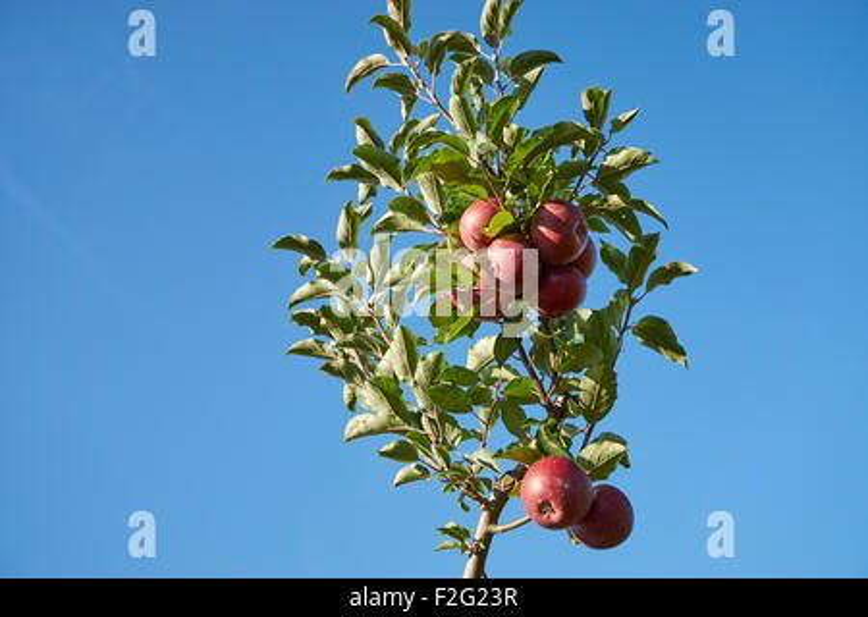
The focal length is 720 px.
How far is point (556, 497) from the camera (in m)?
2.057
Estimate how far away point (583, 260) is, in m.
2.346
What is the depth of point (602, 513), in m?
2.168
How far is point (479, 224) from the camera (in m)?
2.234
